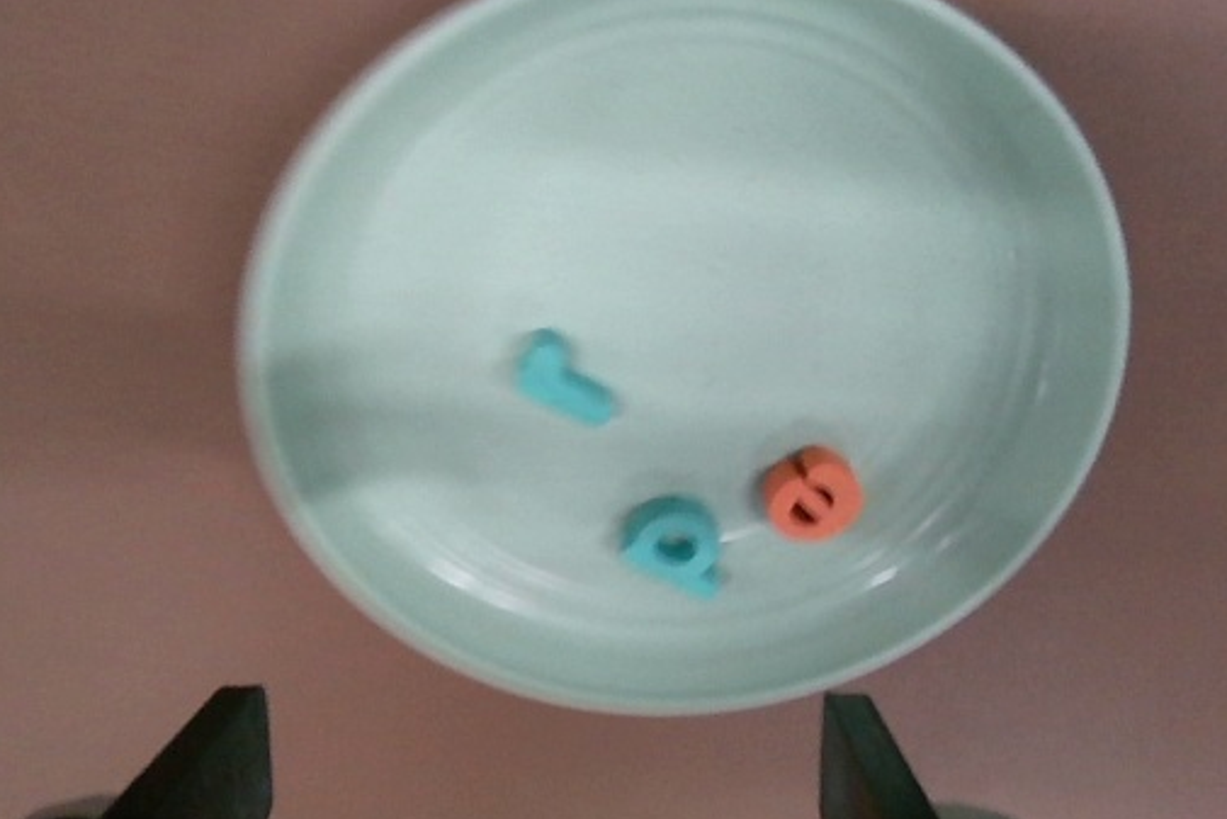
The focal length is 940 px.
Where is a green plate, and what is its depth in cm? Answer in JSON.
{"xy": [805, 149], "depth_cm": 20.5}
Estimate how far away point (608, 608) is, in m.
0.266
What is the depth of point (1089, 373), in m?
0.217
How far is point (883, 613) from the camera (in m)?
0.260
